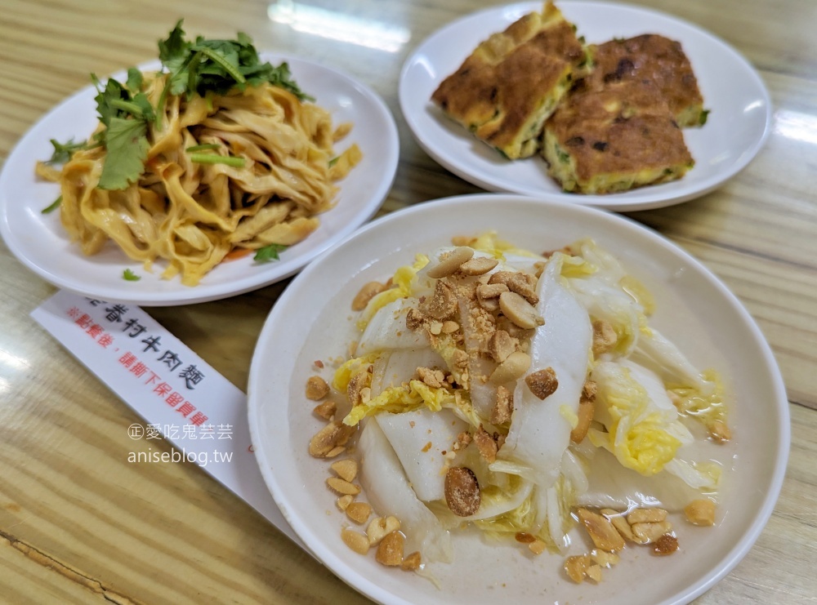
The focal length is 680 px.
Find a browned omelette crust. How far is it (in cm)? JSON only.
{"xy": [615, 139], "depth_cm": 29.3}
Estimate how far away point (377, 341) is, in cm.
21.9
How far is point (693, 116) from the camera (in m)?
0.325
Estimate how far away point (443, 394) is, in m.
0.201
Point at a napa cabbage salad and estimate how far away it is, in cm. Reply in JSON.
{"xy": [520, 406], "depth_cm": 19.2}
